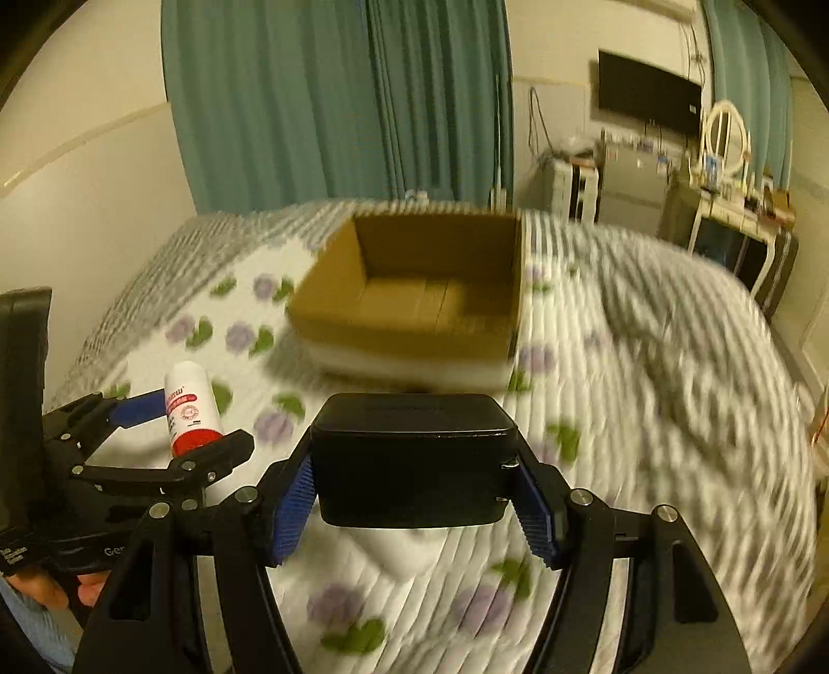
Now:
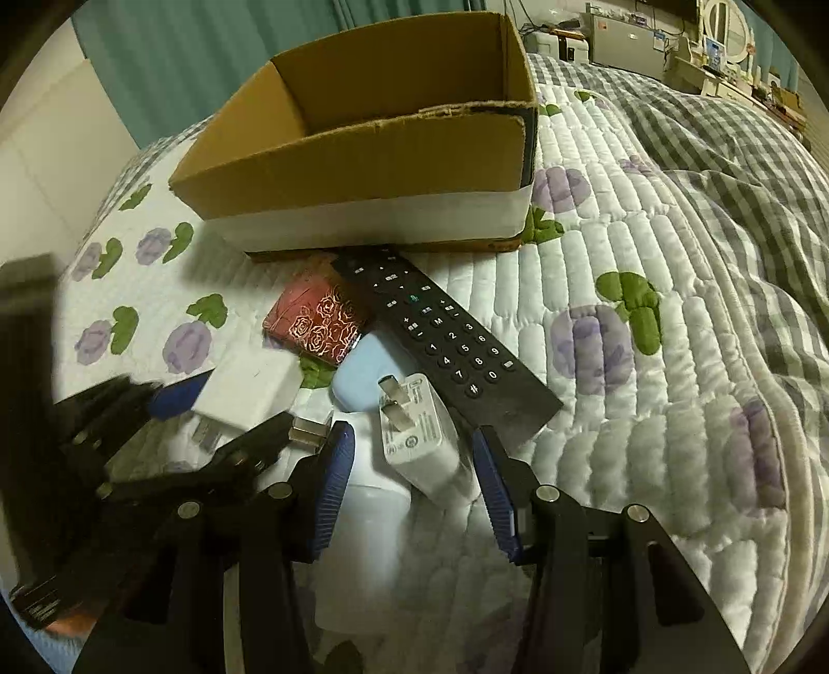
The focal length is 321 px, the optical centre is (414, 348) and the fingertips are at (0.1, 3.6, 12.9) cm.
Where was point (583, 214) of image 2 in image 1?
[548, 378]
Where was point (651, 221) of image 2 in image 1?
[589, 385]
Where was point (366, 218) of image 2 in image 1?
[416, 371]
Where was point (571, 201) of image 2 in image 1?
[543, 368]
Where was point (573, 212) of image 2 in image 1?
[542, 376]
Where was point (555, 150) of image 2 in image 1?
[541, 326]
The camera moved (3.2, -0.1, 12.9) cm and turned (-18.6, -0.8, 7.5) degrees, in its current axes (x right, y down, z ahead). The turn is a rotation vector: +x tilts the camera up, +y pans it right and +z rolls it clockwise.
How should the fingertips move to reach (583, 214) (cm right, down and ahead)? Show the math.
In image 1: (548, 378)
Lens distortion: too large to triangulate
Depth by eye ≈ 17.0 cm
Right of the camera ≈ 10.7 cm
Down from the camera ≈ -8.5 cm
From the fingertips = (right, down, depth) - fingertips = (10.7, -8.5, 17.0) - (0.1, 3.6, 12.9) = (10.6, -12.1, 4.1) cm
Would the fingertips close on that exact spot? no
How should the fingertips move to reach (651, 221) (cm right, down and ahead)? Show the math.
In image 1: (589, 385)
Lens distortion: too large to triangulate
Depth by eye ≈ 14.0 cm
Right of the camera ≈ 14.0 cm
Down from the camera ≈ -7.5 cm
From the fingertips = (right, down, depth) - fingertips = (14.0, -7.5, 14.0) - (0.1, 3.6, 12.9) = (13.9, -11.1, 1.1) cm
Would the fingertips close on that exact spot? no
